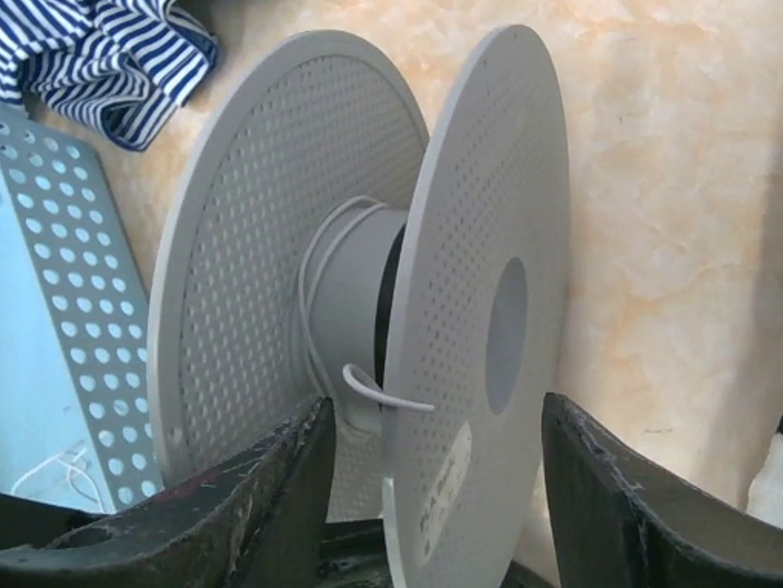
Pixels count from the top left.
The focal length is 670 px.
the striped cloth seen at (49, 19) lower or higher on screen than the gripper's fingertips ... Higher.
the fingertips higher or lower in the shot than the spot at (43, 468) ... Higher.
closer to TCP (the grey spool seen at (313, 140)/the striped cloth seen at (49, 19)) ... The grey spool.
